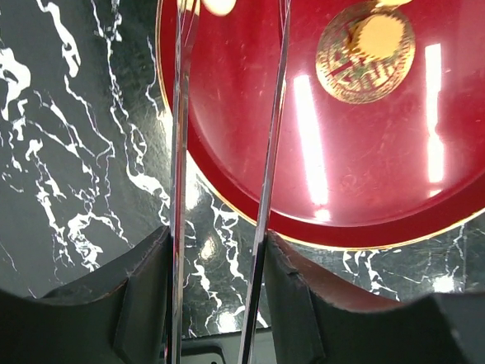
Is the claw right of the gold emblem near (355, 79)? No.
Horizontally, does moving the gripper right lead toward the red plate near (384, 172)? Yes.
